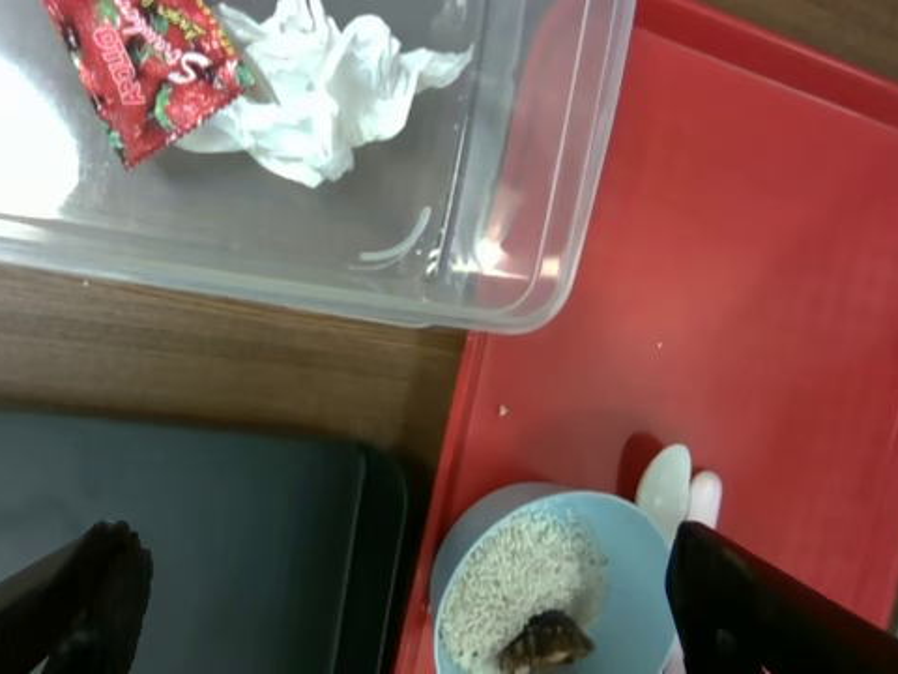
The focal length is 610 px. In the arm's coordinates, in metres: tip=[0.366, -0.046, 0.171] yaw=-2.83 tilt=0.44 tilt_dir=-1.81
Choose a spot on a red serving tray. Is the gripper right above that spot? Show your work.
Red serving tray: pixel (754, 336)
Spot straight below the gripper: (308, 380)
Gap right in the image ~ 0.238 m
Gap up in the image ~ 0.018 m
Image right, in the arm's axes = (cos(yaw), sin(yaw)) = (cos(-2.83), sin(-2.83)) = (-0.952, -0.307)
Image up, in the arm's axes = (-sin(yaw), cos(yaw)) = (0.307, -0.952)
Move = gap right * image right + gap up * image up = 0.238 * (-0.952, -0.307) + 0.018 * (0.307, -0.952) = (-0.221, -0.090) m
Target = tip + move = (0.366, -0.046) + (-0.221, -0.090) = (0.145, -0.136) m
Length of the move = sqrt((-0.221)**2 + (-0.090)**2) = 0.239 m
Lined up (within 0.02 m)? 0.239 >= 0.02, so no
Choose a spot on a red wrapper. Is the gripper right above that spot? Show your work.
Red wrapper: pixel (165, 73)
Spot straight below the gripper: (308, 380)
Gap right in the image ~ -0.052 m
Gap up in the image ~ 0.115 m
Image right, in the arm's axes = (cos(yaw), sin(yaw)) = (cos(-2.83), sin(-2.83)) = (-0.952, -0.307)
Image up, in the arm's axes = (-sin(yaw), cos(yaw)) = (0.307, -0.952)
Move = gap right * image right + gap up * image up = -0.052 * (-0.952, -0.307) + 0.115 * (0.307, -0.952) = (0.085, -0.094) m
Target = tip + move = (0.366, -0.046) + (0.085, -0.094) = (0.451, -0.140) m
Length of the move = sqrt(0.085**2 + (-0.094)**2) = 0.127 m
Lined up (within 0.02 m)? 0.127 >= 0.02, so no
